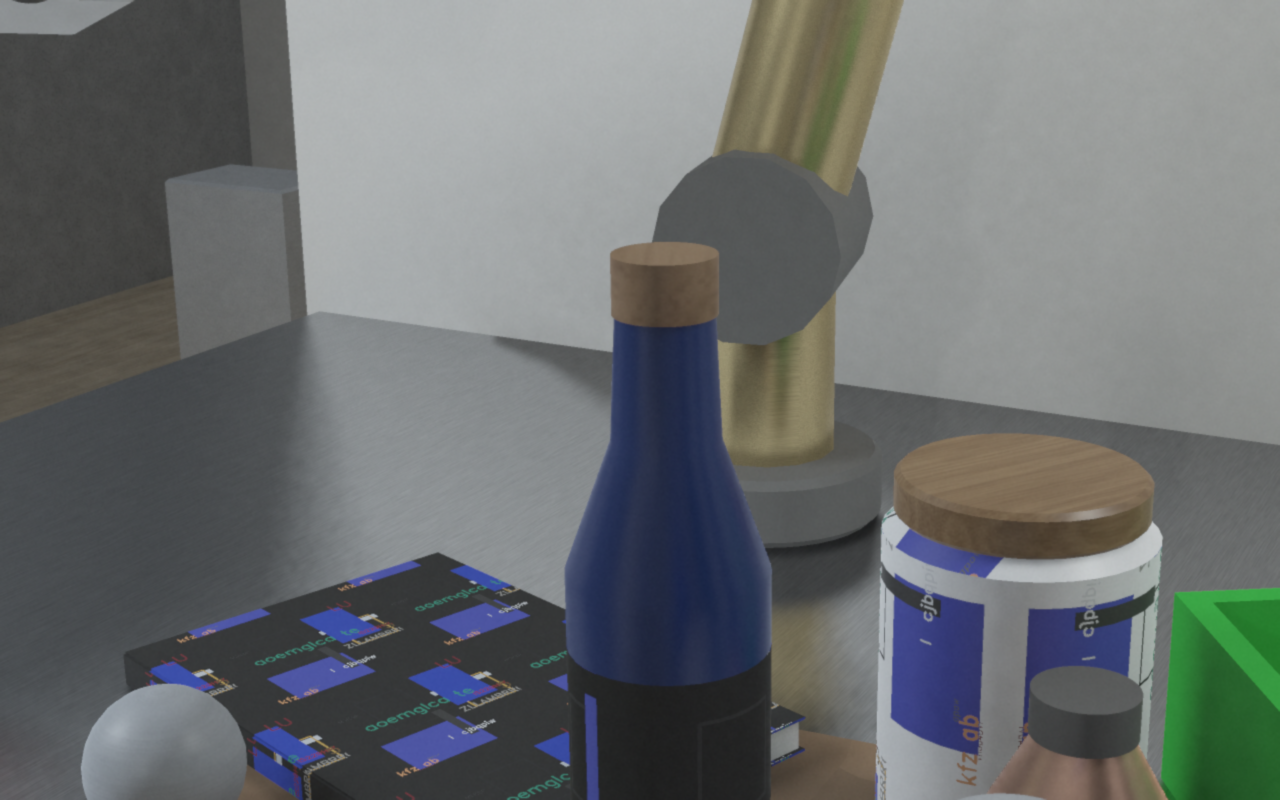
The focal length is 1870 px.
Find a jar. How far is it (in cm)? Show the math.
Location: (1004, 598)
Edge pixels: (880, 615), (1156, 621)
Apparent size = sqrt((1156 - 880)^2 + (621 - 615)^2) = 276 px
True size ≈ 8.6 cm
Depth = focal length * true size / apparent size = 1870 * 8.6 / 276 = 58.3 cm
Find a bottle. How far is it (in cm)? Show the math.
Location: (668, 562)
Edge pixels: (581, 521), (753, 521)
Apparent size = 753 - 581 = 172 px
True size ≈ 4.9 cm
Depth = focal length * true size / apparent size = 1870 * 4.9 / 172 = 53.3 cm
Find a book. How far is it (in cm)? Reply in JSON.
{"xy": [397, 687], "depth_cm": 75.0}
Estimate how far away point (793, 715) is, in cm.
72.1
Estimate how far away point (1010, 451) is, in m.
0.618
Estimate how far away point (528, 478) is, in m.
1.035
